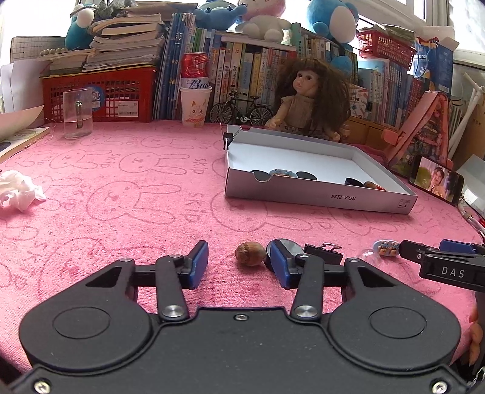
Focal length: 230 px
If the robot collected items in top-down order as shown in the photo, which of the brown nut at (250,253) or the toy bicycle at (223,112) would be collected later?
the brown nut
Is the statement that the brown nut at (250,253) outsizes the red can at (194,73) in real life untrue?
yes
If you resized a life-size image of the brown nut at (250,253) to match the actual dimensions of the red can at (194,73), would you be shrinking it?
no
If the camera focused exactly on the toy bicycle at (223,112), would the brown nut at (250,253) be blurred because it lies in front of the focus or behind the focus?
in front of the focus
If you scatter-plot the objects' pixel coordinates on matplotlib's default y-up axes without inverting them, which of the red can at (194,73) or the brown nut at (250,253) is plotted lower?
the red can
